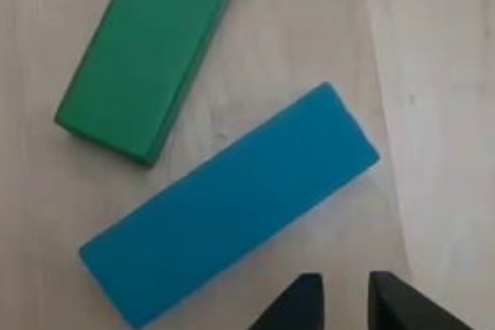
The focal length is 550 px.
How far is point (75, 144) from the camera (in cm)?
13.9
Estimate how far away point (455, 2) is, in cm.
15.5
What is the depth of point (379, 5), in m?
0.152
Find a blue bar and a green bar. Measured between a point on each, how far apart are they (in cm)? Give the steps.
Blue bar: pixel (276, 173), depth ≈ 13.2 cm
Green bar: pixel (129, 87), depth ≈ 12.9 cm
Difference in the image plane ≈ 4.0 cm
Depth difference = 13.2 - 12.9 = 0.3 cm
Distance = √(difference in the image plane² + depth difference²) = √(4.0² + 0.3²) = 4.0 cm
